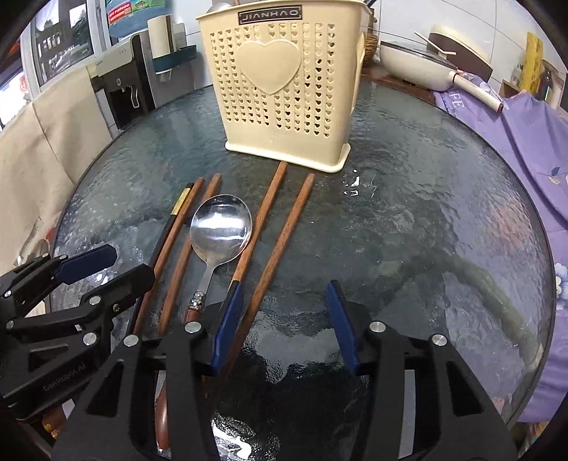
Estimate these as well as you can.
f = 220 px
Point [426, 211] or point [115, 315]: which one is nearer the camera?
Point [115, 315]
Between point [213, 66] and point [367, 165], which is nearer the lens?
Point [213, 66]
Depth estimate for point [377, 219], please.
16.4 centimetres
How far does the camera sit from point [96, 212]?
18.5 centimetres
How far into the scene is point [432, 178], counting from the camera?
19.9 centimetres
